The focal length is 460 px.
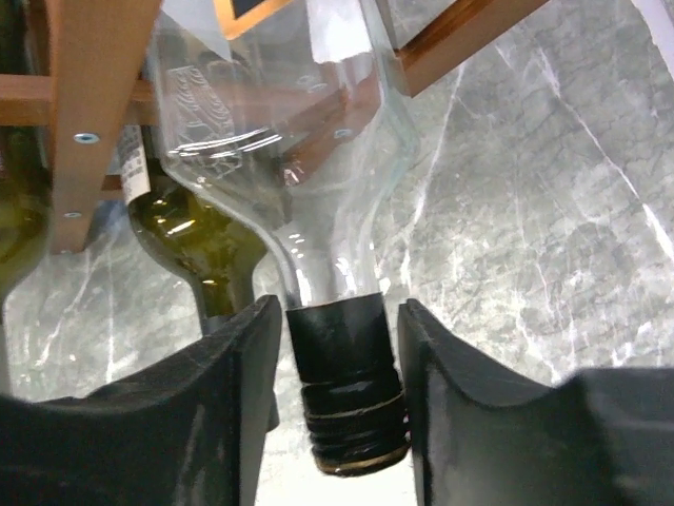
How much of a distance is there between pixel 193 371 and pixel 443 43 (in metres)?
0.124

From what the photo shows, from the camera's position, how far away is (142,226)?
0.211 metres

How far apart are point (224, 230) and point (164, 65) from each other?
9.5 centimetres

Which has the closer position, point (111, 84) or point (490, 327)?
point (111, 84)

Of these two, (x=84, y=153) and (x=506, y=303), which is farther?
(x=506, y=303)

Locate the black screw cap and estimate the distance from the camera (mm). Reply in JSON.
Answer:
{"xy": [344, 357], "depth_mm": 119}

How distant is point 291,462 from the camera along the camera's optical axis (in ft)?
0.975

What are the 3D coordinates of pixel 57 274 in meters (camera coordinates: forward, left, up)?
(0.353, 0.212, -0.016)

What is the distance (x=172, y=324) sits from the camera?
32.5 cm

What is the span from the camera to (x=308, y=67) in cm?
11.9

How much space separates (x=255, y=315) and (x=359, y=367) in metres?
0.031

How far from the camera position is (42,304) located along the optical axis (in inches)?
14.03

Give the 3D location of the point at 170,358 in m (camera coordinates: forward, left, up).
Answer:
(0.096, 0.034, -0.022)

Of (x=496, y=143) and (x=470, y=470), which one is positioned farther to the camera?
(x=496, y=143)

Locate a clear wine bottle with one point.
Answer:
(281, 116)

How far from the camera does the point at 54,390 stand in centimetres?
35.0

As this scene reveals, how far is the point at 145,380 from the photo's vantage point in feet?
0.268

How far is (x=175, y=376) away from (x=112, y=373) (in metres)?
0.295

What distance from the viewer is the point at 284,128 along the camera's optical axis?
120 millimetres
